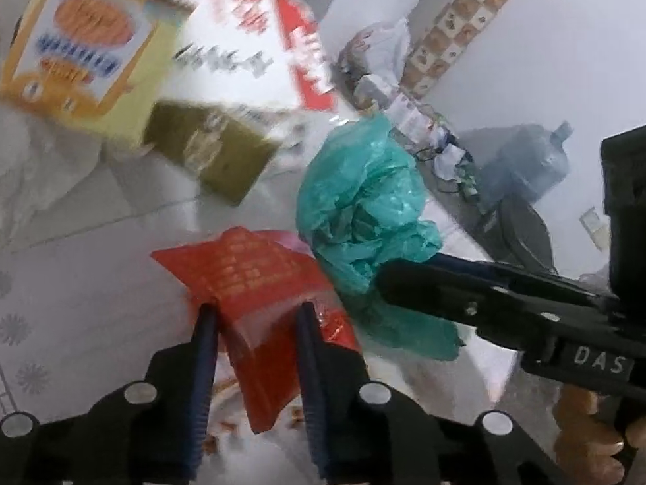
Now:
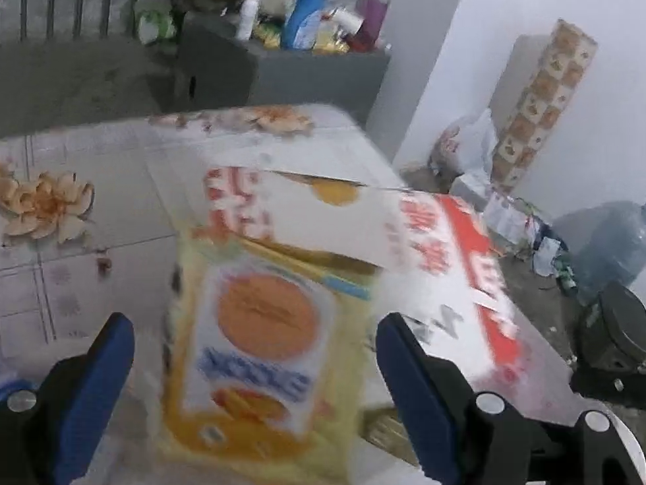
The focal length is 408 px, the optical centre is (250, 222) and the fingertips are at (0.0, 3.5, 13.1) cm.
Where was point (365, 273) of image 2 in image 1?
[180, 9]
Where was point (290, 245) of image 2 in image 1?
out of view
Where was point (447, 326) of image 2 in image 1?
[253, 69]
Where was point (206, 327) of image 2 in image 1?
[43, 20]
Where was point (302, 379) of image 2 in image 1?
[105, 56]
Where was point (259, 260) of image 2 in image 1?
out of view
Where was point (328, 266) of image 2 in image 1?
out of view
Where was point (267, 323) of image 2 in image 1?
[91, 24]
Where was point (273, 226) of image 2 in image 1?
out of view
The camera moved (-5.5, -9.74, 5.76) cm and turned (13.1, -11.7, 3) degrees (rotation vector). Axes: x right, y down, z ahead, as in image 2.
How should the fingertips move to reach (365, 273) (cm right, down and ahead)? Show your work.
Match in image 1: (180, 9)
Lens distortion: too large to triangulate
Depth ≈ 17.8 cm
Right of the camera ≈ 5.2 cm
Down from the camera ≈ 2.3 cm
Offset = (right, down, depth) − fingertips = (5.2, 2.3, 17.8) − (0.0, 3.5, 13.1) = (5.2, -1.2, 4.7) cm
If I closed now, would that point be between the fingertips? no
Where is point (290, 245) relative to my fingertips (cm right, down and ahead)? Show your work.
Match in image 1: out of view, so can't triangulate
Depth ≈ 17.6 cm
Right of the camera = (x − centre x) × depth ÷ focal length = (290 − 250) × 17.6 ÷ 408 = 1.7 cm
Down from the camera = (y − centre y) × depth ÷ focal length = (245 − 222) × 17.6 ÷ 408 = 1.0 cm
Offset = (right, down, depth) − fingertips = (1.7, 1.0, 17.6) − (0.0, 3.5, 13.1) = (1.7, -2.5, 4.5) cm
If I closed now, would that point be between the fingertips? no
